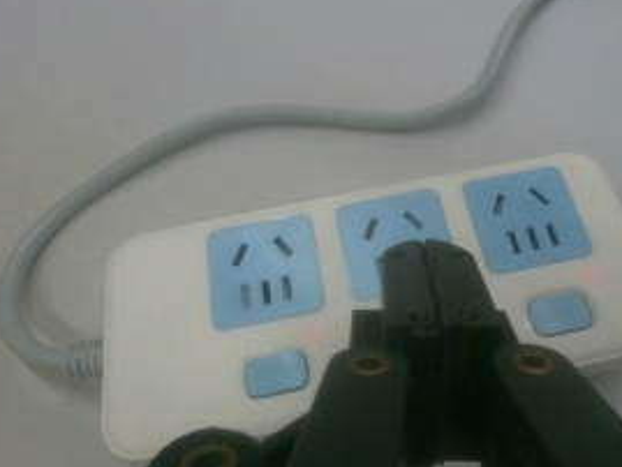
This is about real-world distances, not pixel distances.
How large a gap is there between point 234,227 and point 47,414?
3.57 inches

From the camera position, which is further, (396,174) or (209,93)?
(209,93)

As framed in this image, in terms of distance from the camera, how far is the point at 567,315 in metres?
0.136

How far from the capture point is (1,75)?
0.257 m

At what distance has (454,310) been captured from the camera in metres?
0.081

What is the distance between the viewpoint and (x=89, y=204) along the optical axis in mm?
216

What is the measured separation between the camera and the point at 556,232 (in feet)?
0.486

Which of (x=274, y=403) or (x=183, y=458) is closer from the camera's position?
(x=183, y=458)

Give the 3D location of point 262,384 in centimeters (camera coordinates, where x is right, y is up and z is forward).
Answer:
(-1.3, -4.2, 14.2)

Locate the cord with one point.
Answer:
[237, 119]

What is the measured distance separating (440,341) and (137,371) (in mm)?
103

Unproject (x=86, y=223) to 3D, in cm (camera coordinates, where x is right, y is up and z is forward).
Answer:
(-8.8, 0.4, 21.2)

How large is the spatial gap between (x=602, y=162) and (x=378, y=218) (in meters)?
0.103

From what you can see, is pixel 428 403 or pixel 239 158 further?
pixel 239 158

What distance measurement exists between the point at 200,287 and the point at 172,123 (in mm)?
99

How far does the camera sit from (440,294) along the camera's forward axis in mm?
87

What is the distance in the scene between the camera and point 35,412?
0.180 m

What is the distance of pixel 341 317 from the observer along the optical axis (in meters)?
0.147
